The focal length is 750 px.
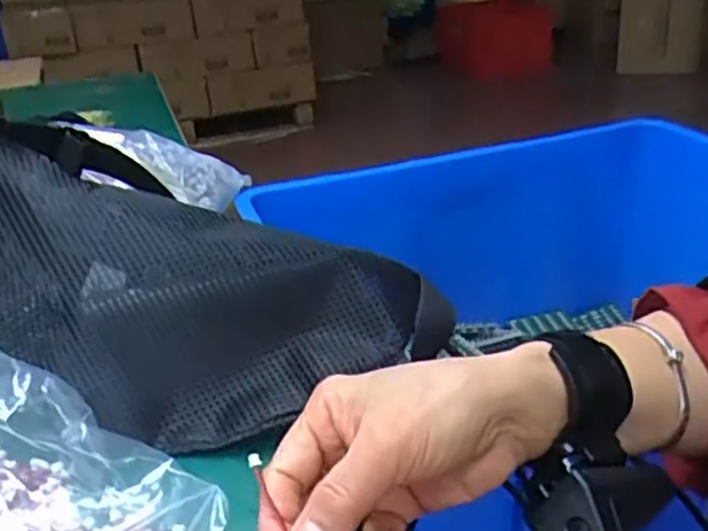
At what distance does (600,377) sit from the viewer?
1.036ft

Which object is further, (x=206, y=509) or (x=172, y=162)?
(x=172, y=162)

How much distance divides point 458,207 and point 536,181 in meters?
0.106

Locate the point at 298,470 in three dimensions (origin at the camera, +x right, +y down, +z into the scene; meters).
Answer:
(-0.022, 0.083, 0.304)

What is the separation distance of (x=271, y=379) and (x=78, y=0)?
2643 millimetres

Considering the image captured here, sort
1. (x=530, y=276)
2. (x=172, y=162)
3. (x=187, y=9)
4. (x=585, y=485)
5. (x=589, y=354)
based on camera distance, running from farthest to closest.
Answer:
(x=187, y=9) > (x=530, y=276) > (x=172, y=162) > (x=589, y=354) > (x=585, y=485)

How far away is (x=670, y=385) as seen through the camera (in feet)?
1.112

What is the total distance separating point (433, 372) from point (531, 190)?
0.704 m

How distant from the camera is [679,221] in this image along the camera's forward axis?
992 mm

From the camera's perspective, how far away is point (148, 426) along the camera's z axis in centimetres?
39.1

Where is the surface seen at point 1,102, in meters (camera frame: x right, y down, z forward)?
(-0.483, -0.223, 1.041)

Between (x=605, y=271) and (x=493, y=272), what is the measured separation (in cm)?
15.9

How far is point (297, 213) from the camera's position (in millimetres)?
900

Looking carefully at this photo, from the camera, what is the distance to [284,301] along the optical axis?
0.408 meters

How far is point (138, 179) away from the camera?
0.496m

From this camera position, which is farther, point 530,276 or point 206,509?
point 530,276

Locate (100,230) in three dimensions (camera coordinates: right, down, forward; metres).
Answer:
(-0.144, -0.020, 0.431)

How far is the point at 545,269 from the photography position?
3.445ft

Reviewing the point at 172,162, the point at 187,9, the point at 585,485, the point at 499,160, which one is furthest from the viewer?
the point at 187,9

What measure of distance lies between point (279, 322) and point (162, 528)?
0.403ft

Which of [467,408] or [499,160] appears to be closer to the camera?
[467,408]

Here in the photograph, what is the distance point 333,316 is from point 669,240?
2.481ft

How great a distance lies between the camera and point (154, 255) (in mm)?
419
